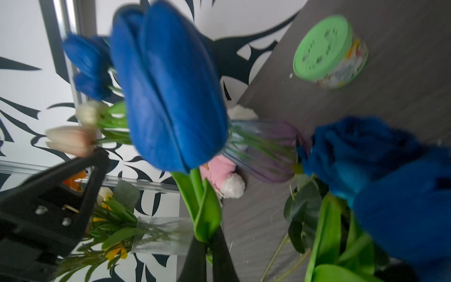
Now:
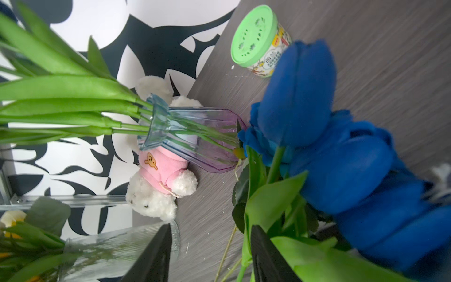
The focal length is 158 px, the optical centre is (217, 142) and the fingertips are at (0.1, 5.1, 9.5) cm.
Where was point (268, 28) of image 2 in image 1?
[341, 42]
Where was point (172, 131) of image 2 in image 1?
[232, 142]
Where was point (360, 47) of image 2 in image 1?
out of view
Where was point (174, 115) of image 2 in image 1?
[236, 128]
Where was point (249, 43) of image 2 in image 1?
[315, 56]
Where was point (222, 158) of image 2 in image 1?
[276, 169]
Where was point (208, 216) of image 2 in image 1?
[253, 221]
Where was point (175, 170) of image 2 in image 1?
[224, 172]
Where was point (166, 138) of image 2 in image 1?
[227, 148]
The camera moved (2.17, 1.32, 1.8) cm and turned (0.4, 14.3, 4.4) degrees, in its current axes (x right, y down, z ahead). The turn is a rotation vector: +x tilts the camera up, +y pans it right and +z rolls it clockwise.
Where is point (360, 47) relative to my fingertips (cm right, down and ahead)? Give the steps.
Same point in image 1: out of view, so can't triangulate
Depth by eye ≈ 15.4 cm
Right of the camera ≈ 14.1 cm
Down from the camera ≈ -8.6 cm
Offset = (right, down, depth) - fingertips = (14.1, -8.6, 15.4) - (0.1, 5.1, 9.5) = (14.0, -13.7, 5.9) cm
Between the fingers? no
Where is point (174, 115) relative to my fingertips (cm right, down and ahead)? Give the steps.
Same point in image 1: (236, 128)
Lens distortion: small
With the camera's turn undone = (236, 128) rotated by (-0.4, -14.3, -4.4) degrees = (195, 129)
Shift in x = 195 - 174 = 21 px
Pixels from centre = 195 - 217 = -22 px
Depth = (focal length × move right - pixels from centre × move ahead) / shift = (158 × 2.17 - (-22) × 1.8) / 21 = (342.86 - (-39.6)) / 21 = 382.46 / 21 = 18.2 cm
Right of the camera ≈ -4.9 cm
Down from the camera ≈ -2.8 cm
Offset = (right, down, depth) - fingertips = (-4.9, -2.8, 18.2) - (0.1, 5.1, 9.5) = (-5.0, -7.9, 8.7) cm
Between the fingers? no
